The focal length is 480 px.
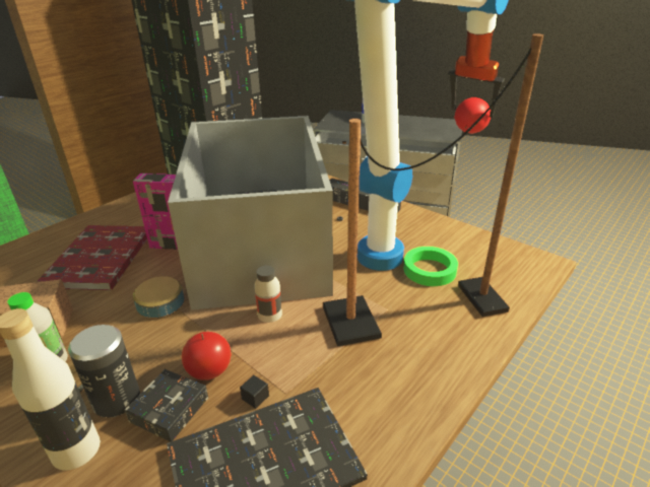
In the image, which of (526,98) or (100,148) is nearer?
(526,98)

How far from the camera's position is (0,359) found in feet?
2.550

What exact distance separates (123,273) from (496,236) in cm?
71.4

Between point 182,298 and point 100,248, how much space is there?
0.273 metres

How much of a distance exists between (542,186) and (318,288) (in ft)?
7.351

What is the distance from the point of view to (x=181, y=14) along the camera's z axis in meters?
1.713

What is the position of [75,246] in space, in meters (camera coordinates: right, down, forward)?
(-0.531, 0.005, 1.026)

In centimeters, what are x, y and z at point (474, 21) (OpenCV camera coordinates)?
(29.7, -44.0, 95.6)

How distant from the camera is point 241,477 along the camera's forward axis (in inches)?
23.31

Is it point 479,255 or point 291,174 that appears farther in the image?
point 291,174

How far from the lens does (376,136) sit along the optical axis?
815mm

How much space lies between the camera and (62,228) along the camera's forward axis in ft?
3.677

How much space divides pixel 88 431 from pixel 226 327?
0.272m

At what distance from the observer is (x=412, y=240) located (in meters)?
1.057

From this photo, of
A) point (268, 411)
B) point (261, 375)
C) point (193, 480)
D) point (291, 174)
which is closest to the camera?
point (193, 480)

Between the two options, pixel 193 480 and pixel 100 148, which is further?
pixel 100 148

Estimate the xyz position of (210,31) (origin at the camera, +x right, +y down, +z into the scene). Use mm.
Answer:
(-419, -776, 1766)

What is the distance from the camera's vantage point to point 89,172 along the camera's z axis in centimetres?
233.8

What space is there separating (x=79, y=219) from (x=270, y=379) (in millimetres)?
710

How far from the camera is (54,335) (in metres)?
0.742

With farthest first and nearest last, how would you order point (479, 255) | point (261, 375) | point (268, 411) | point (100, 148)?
point (100, 148), point (479, 255), point (261, 375), point (268, 411)

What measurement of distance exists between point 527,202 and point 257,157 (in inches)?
74.23

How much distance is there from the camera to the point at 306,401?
2.252 feet
